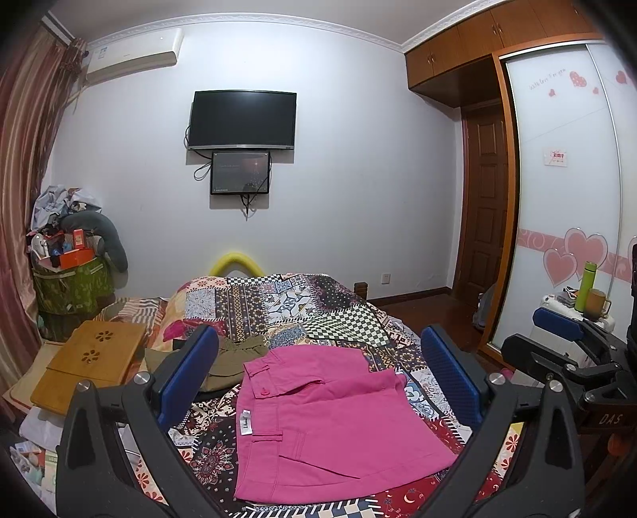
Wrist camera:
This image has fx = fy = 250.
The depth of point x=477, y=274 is 202.6 centimeters.
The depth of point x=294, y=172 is 165.5 centimeters.
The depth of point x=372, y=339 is 71.3 centimeters.
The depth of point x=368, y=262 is 202.5 centimeters.
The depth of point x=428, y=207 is 211.6 centimeters.
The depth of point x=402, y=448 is 26.5 centimeters.
